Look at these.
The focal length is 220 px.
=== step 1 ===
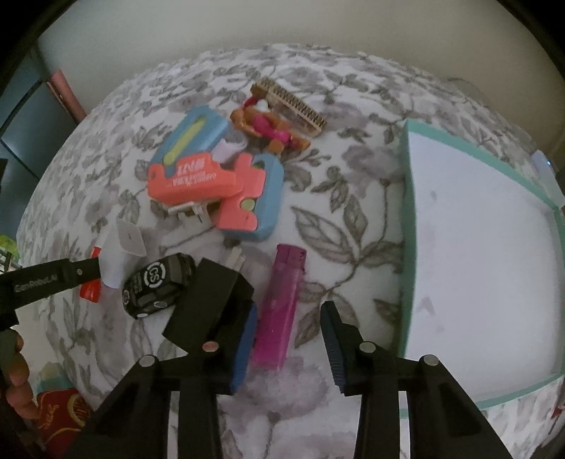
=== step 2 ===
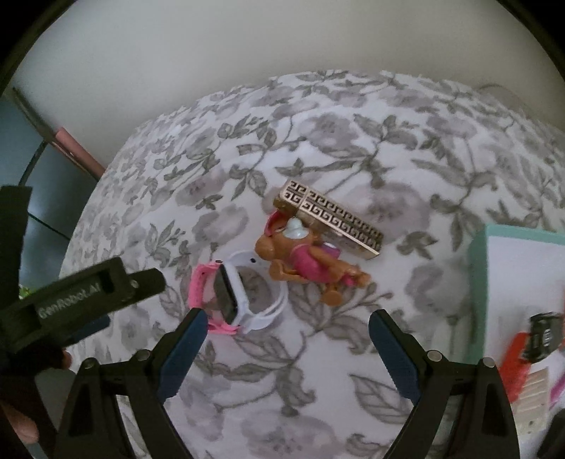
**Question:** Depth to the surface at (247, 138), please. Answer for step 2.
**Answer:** It's 25.7 centimeters away.

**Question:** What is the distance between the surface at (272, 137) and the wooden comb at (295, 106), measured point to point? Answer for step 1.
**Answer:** Approximately 4.5 centimeters.

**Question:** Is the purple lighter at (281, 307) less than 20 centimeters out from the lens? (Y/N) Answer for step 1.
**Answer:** Y

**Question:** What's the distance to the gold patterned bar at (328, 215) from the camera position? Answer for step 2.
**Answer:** Around 13.9 centimeters.

